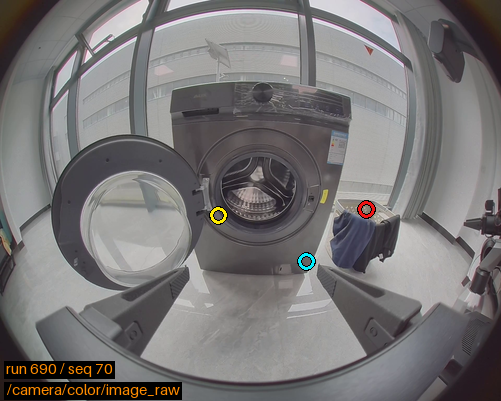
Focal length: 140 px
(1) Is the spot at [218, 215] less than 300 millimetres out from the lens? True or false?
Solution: False.
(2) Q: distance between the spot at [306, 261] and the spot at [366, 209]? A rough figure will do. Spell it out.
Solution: Six hundred thirteen millimetres.
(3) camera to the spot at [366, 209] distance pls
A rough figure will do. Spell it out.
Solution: Seven hundred eighty millimetres.
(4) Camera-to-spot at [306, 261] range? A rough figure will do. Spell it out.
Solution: Six hundred sixteen millimetres.
